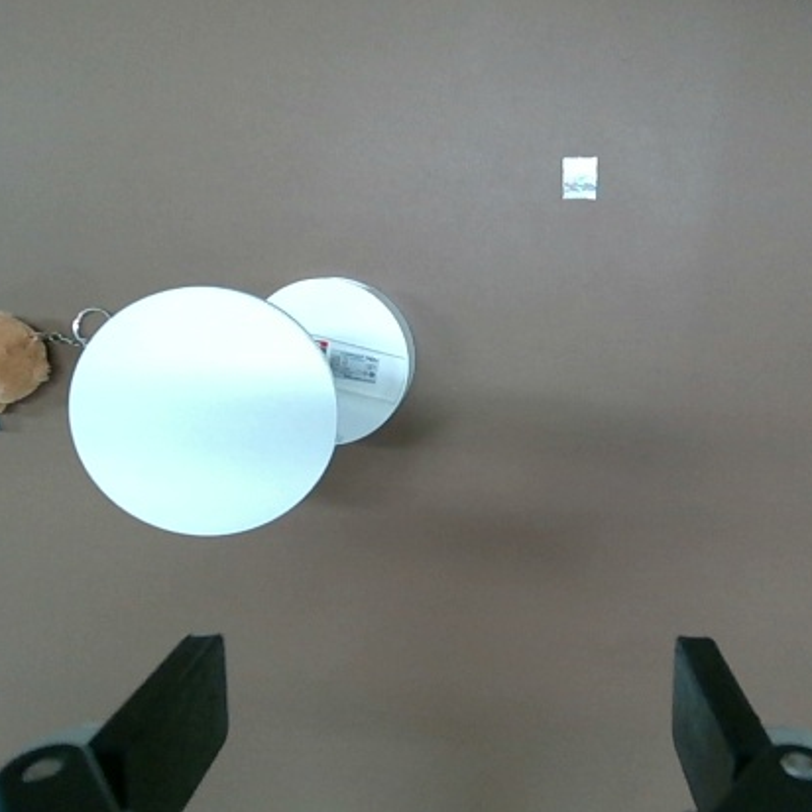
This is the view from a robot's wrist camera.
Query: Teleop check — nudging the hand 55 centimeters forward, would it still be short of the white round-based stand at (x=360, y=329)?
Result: No
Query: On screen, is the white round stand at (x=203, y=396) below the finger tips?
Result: No.
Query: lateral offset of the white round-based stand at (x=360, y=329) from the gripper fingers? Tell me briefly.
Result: Around 8.6 centimeters to the left.
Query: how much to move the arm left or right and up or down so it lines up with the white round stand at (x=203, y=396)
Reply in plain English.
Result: 12.3 centimeters to the left and 3.3 centimeters up to line up with the white round stand at (x=203, y=396).
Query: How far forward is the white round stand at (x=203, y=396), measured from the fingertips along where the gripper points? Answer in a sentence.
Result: I'd say 18.2 centimeters.
